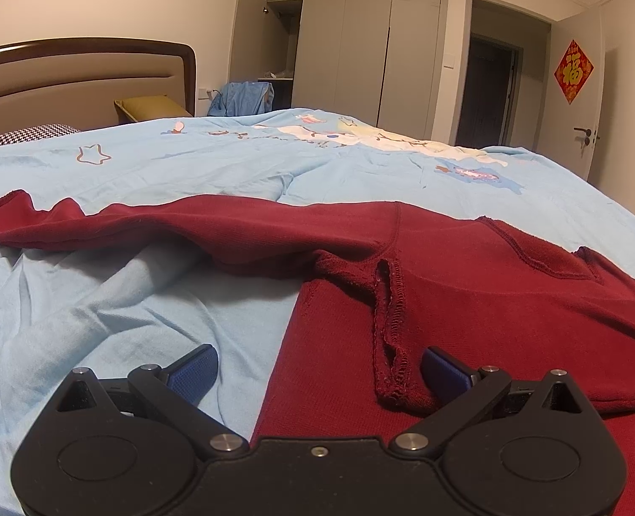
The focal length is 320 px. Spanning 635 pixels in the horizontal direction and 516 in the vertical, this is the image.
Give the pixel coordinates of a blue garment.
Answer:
[244, 98]

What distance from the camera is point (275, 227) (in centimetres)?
18.3

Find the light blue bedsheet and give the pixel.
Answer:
[232,165]

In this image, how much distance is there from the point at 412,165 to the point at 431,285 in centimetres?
52.3

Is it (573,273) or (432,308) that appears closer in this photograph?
(432,308)

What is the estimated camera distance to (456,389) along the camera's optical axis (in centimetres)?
9.4

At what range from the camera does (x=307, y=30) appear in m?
2.384

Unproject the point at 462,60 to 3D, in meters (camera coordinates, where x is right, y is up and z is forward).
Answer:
(1.217, 1.701, 2.102)

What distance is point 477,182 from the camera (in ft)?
1.877

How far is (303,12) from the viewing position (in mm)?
2318

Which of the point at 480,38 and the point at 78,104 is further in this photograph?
the point at 480,38

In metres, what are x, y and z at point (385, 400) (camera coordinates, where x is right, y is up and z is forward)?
(0.027, -0.057, 0.115)

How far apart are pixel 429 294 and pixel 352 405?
0.081 m

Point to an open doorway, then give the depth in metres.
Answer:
[489, 89], 3.177 metres

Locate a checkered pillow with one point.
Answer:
[29, 134]

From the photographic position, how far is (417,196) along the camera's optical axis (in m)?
0.402

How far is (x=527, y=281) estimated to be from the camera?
209 mm

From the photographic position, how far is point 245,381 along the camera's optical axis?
0.117 metres

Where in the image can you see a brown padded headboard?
(84, 81)

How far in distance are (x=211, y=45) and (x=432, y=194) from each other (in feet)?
8.526

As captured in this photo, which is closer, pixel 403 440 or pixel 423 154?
pixel 403 440

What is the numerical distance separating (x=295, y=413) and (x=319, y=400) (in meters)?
0.012
